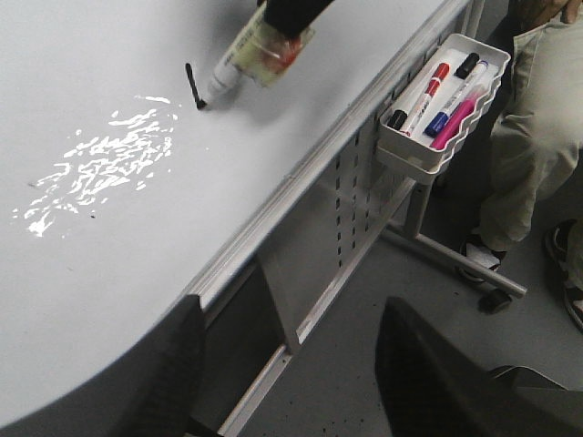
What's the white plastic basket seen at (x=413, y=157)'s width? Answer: around 98 millimeters
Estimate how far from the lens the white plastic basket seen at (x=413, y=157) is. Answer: around 546 millimeters
